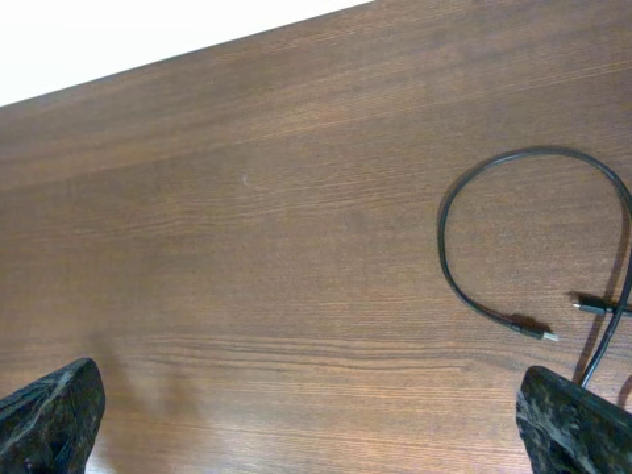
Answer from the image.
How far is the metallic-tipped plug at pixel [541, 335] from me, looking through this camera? Looks like 39.2 centimeters.
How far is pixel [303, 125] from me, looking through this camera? Looks like 51.1 centimeters.
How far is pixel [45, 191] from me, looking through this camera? Looks like 64.3 centimeters.
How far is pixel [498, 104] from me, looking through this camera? Looks like 43.8 centimeters.
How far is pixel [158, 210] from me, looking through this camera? Looks like 56.6 centimeters.
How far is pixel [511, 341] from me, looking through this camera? Looks like 40.4 centimeters.
